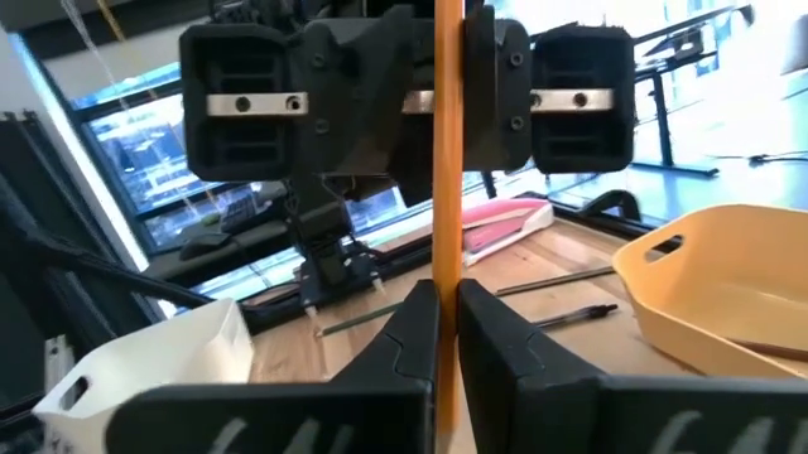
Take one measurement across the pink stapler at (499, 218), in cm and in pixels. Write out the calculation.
True span ≈ 7.2 cm
Endpoints: (491, 201), (512, 243)
Span in the image = √((512 - 491)² + (243 - 201)²) = 47 px
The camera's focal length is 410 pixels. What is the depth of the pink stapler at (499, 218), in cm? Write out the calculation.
Depth = focal length · true span / span in the image = 410 · 7.2 / 47 = 62.8 cm
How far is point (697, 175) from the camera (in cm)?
275.9
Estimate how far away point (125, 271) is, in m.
0.558
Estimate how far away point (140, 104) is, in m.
2.905
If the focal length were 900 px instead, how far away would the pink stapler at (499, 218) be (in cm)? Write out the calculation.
Depth = focal length · true span / span in the image = 900 · 7.2 / 47 = 137.9 cm
